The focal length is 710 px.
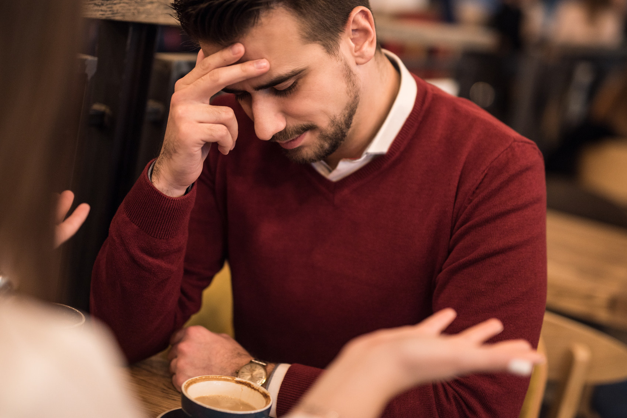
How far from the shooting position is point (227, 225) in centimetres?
150

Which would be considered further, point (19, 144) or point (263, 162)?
point (263, 162)

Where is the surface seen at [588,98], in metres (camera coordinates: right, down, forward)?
(2.44, -0.98, 6.27)

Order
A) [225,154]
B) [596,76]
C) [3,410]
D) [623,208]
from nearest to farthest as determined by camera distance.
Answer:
[3,410]
[225,154]
[623,208]
[596,76]

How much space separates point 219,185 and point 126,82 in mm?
282

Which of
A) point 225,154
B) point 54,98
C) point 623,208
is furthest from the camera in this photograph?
point 623,208

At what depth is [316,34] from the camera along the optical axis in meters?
1.25

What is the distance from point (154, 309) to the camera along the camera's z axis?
1.26 m

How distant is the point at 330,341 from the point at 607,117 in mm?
3674

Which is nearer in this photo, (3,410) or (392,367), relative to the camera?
(3,410)

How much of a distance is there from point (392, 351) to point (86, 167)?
3.15 ft

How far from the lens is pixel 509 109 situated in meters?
4.67

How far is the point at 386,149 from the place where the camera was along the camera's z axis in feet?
4.51

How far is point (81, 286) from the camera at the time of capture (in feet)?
5.01

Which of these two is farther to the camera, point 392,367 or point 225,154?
point 225,154

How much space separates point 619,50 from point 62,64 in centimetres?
687

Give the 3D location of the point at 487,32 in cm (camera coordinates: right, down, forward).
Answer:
(165, -167, 667)

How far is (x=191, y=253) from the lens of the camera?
57.8 inches

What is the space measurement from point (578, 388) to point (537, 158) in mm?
702

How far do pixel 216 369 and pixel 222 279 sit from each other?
1.38 ft

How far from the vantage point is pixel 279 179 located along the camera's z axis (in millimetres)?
1442

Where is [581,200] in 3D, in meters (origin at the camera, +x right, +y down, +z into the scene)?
(1.16, -0.04, 3.07)

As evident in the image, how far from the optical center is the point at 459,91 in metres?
3.56
